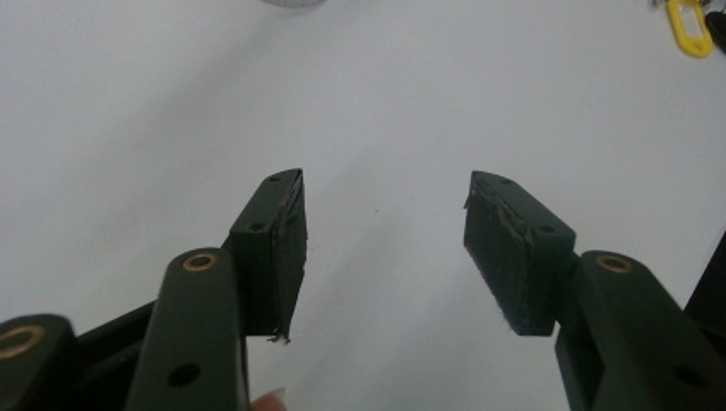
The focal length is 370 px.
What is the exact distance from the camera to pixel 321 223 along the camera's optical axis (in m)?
0.17

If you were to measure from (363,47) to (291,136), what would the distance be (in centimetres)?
6.8

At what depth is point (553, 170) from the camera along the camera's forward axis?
0.628 feet

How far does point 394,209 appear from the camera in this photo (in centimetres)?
17.7

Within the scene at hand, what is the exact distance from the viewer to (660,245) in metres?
0.18

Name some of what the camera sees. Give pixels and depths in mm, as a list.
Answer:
- yellow tag [690, 26]: 227 mm

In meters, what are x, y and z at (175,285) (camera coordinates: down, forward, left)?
(0.015, 0.068, 0.034)

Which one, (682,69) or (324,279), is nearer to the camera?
(324,279)

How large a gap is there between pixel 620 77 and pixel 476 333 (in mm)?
173

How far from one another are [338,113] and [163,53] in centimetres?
9.7

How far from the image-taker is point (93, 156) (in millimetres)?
172

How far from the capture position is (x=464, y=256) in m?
0.17

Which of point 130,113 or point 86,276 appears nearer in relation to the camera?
point 86,276

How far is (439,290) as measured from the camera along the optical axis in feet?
0.55

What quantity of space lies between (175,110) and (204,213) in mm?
57

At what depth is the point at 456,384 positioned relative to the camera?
15.5 cm

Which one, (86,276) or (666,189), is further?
(666,189)

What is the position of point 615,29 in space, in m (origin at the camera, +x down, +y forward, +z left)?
(-0.108, 0.226, -0.155)
